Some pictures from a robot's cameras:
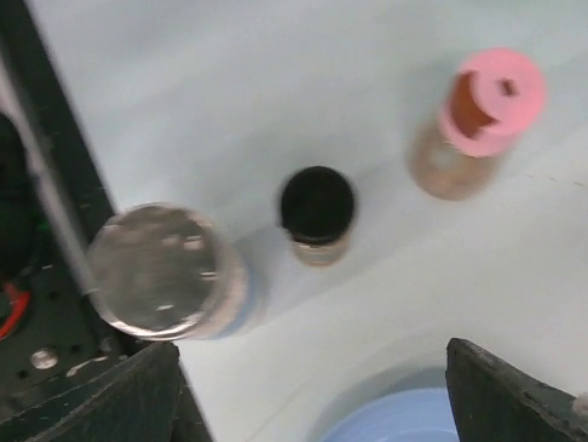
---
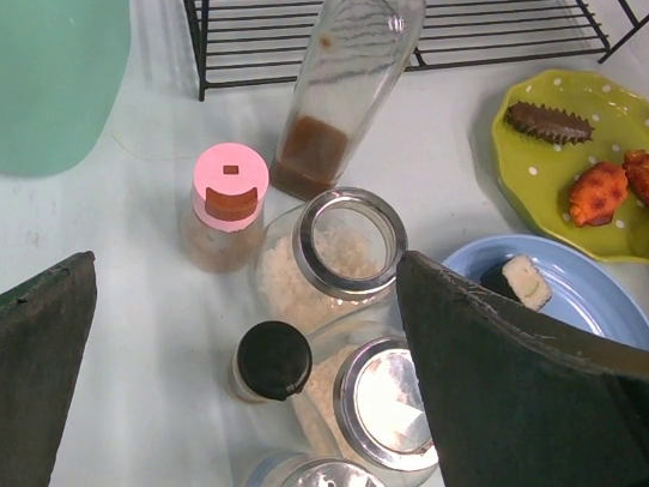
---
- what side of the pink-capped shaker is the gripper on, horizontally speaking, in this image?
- right
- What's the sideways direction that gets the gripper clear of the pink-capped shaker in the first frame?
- left
